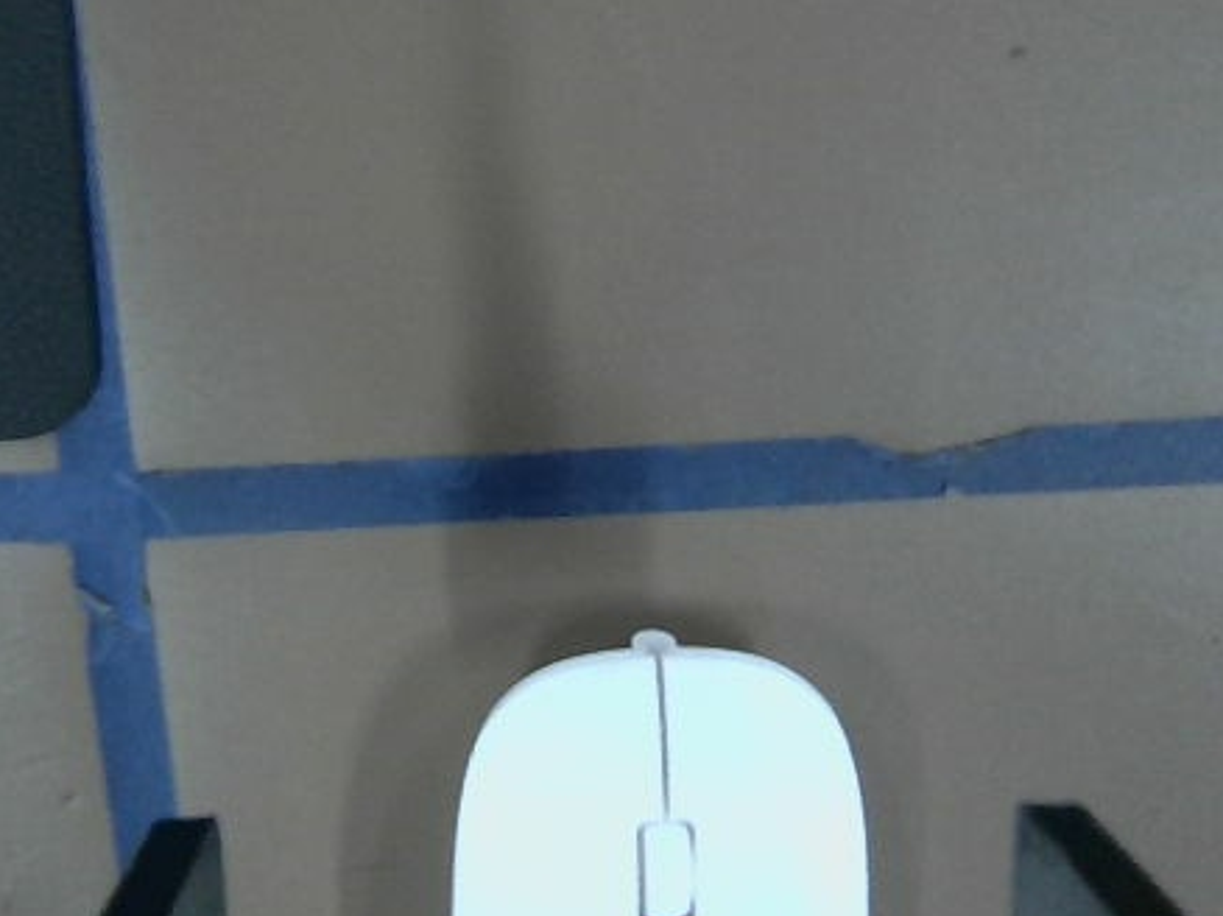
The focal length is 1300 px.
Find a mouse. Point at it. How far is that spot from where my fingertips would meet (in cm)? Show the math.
Where the fingertips would meet: at (609, 839), depth ≈ 16.0 cm
Mouse: at (660, 847), depth ≈ 17.1 cm
Ahead = object depth − fingertip depth = 17.1 − 16.0 = 1.1 cm
Right of the fingertips ≈ 0.8 cm
Down from the fingertips ≈ 0.5 cm
Total distance = √(ahead² + right² + down²) = √(1.1² + 0.8² + 0.5²) = 1.4 cm
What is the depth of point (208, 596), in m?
0.180
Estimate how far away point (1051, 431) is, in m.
0.178
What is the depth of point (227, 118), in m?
0.160
